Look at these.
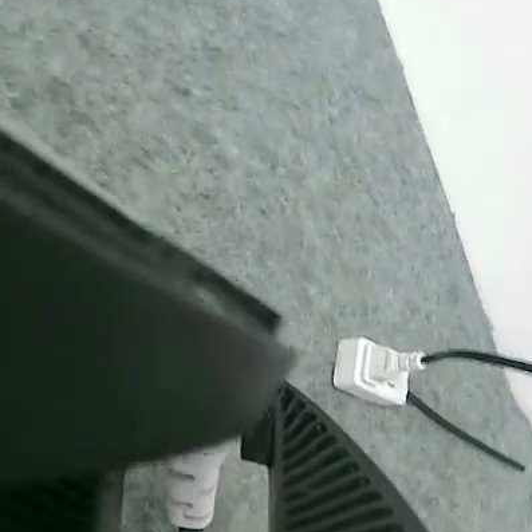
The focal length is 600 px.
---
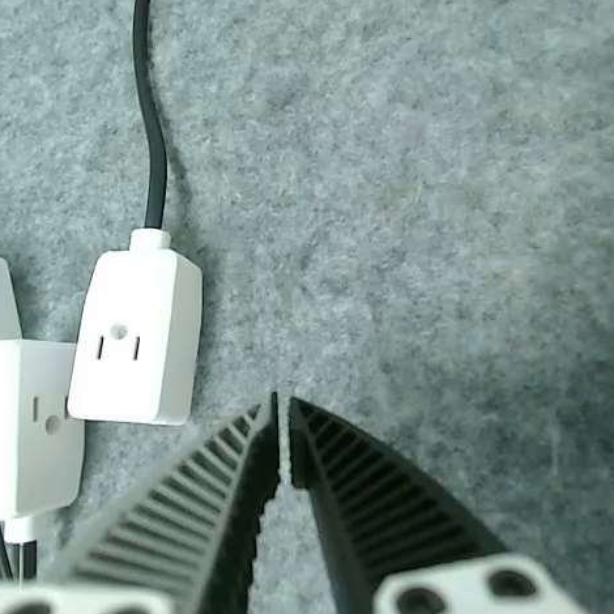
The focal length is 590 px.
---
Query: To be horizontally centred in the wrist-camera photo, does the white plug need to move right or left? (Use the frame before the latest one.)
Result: left
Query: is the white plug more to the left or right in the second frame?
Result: left
